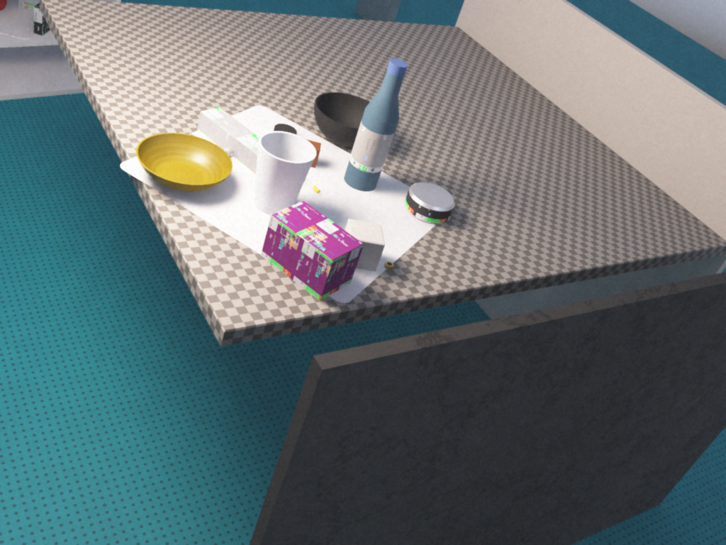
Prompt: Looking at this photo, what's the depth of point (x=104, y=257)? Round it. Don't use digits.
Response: One hundred ninety-nine centimetres.

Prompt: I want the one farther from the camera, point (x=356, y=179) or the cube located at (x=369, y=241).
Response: Point (x=356, y=179).

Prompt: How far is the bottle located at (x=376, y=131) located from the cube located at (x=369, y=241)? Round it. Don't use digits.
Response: Twenty-four centimetres.

